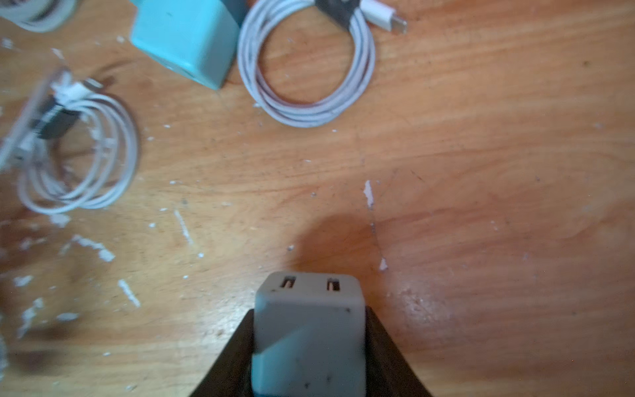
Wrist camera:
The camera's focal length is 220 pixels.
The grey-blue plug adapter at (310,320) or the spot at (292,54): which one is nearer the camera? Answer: The grey-blue plug adapter at (310,320).
